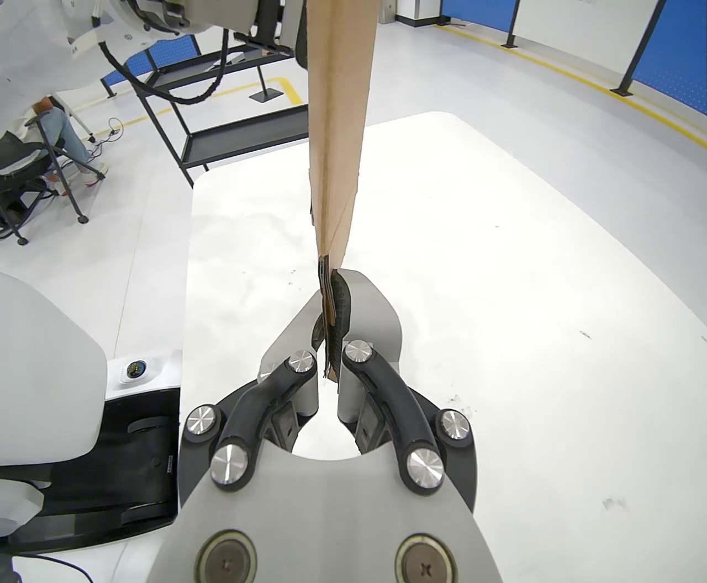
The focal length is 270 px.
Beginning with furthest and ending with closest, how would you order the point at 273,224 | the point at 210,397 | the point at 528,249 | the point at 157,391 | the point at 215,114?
the point at 215,114 > the point at 157,391 > the point at 273,224 > the point at 528,249 > the point at 210,397

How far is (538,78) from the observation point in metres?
2.127

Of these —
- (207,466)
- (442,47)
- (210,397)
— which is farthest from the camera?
(442,47)

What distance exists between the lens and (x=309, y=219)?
0.444 meters

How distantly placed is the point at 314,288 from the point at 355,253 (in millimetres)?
81

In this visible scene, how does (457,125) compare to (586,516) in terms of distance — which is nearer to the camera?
(586,516)

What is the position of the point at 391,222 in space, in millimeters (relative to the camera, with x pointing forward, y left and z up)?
(414, -85, 103)

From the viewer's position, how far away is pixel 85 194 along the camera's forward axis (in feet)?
5.847

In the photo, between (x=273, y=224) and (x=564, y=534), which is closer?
(x=564, y=534)

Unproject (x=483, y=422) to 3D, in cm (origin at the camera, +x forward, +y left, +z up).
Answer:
(24.7, -14.1, -12.9)

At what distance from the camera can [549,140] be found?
1613 mm

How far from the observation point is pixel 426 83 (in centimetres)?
232.5

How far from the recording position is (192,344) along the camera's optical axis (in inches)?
13.37

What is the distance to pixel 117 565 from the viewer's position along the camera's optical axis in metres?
0.440

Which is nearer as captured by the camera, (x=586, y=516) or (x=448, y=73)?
(x=586, y=516)

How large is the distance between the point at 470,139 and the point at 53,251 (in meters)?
2.127

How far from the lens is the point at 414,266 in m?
0.360

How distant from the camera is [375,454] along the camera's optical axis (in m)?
0.063

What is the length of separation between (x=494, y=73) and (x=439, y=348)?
10.443ft

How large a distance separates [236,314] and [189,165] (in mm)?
1219

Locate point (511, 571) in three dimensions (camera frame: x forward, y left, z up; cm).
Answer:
(18.4, -13.8, -21.9)

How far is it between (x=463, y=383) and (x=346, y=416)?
22.2 cm

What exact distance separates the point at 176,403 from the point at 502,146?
2.179 meters
